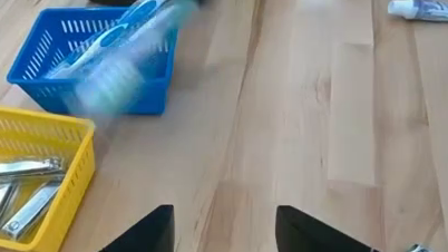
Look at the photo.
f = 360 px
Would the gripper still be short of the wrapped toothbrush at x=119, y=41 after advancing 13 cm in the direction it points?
Yes.
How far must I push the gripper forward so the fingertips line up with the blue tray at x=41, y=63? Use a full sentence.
Depth-wise, along the approach, the blue tray at x=41, y=63 lies in front of the fingers by 295 mm.
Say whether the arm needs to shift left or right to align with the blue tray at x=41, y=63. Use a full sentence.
For alignment with the blue tray at x=41, y=63, the direction of travel is left.
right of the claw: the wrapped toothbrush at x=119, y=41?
No.
